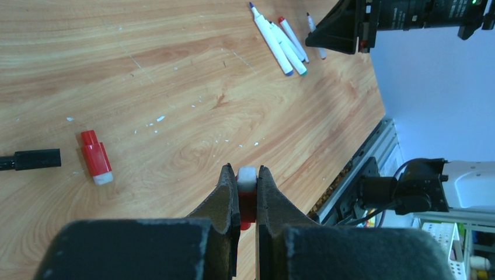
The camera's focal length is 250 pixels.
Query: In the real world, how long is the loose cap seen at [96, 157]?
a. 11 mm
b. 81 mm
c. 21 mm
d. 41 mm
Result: d.
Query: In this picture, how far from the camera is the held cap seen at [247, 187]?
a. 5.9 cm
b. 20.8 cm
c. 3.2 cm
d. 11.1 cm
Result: d.
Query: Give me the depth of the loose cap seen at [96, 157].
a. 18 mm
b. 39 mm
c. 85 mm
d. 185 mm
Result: d.
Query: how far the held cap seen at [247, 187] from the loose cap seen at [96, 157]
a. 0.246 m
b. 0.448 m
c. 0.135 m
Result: c.
